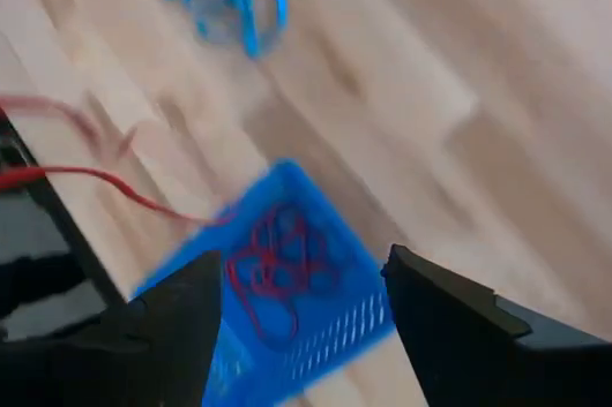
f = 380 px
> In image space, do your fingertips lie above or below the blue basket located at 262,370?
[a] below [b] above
b
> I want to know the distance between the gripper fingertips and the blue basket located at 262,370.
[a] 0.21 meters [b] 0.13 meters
a
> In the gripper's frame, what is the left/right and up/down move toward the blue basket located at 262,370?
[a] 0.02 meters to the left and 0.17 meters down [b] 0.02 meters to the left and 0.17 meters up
a
